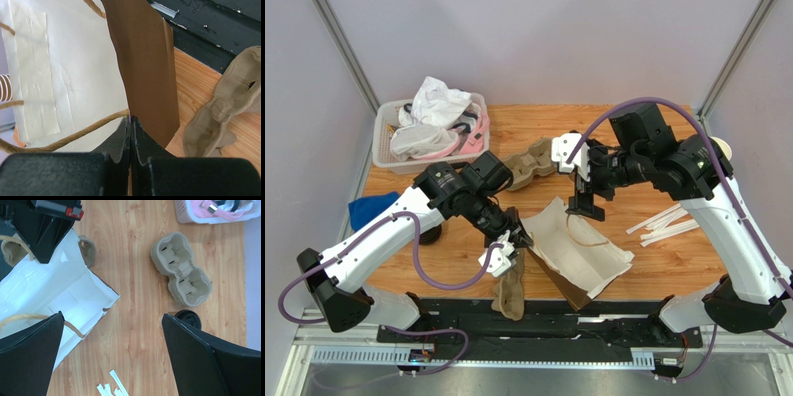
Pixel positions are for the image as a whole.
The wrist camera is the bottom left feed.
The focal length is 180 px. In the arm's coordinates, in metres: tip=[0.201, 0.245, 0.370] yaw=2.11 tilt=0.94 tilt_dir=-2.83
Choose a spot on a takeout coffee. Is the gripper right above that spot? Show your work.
Takeout coffee: pixel (189, 317)
Where the gripper would land: (77, 306)
Offset right in the picture ~ 0.280 m
Offset up in the picture ~ -0.030 m
Picture right, in the arm's axes = (cos(yaw), sin(yaw)) = (cos(2.11), sin(2.11)) = (-0.513, 0.858)
Picture up, in the arm's axes = (-sin(yaw), cos(yaw)) = (-0.858, -0.513)
Move = offset right * picture right + offset up * picture up = 0.280 * (-0.513, 0.858) + (-0.030) * (-0.858, -0.513) = (-0.118, 0.256) m
Goal = tip + move = (0.201, 0.245) + (-0.118, 0.256) = (0.083, 0.501) m
Length of the move = sqrt((-0.118)**2 + 0.256**2) = 0.282 m
Lined up (within 0.02 m)? 0.282 >= 0.02, so no
